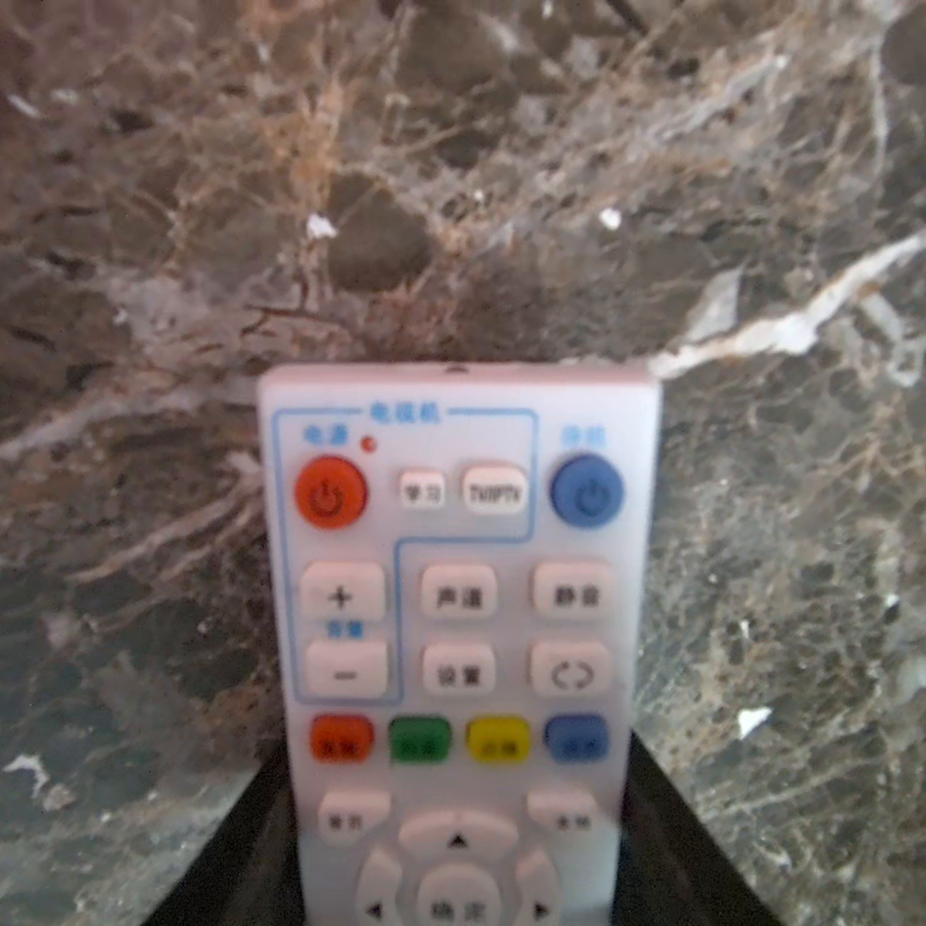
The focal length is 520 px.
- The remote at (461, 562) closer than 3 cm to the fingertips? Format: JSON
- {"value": false}
